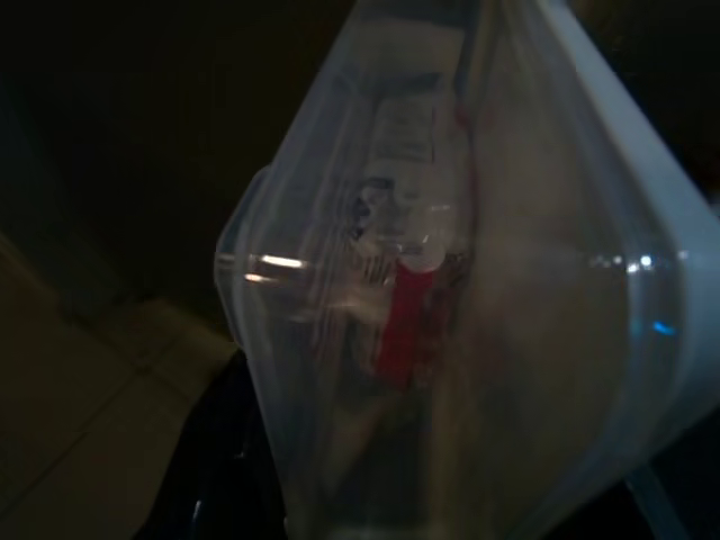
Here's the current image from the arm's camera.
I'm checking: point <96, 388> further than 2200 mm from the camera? No
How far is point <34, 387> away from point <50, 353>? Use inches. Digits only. 2.7
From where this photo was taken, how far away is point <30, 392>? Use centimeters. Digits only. 88.2
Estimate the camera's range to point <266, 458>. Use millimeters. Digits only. 70
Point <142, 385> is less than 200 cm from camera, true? Yes
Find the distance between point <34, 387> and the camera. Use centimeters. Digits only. 88.5
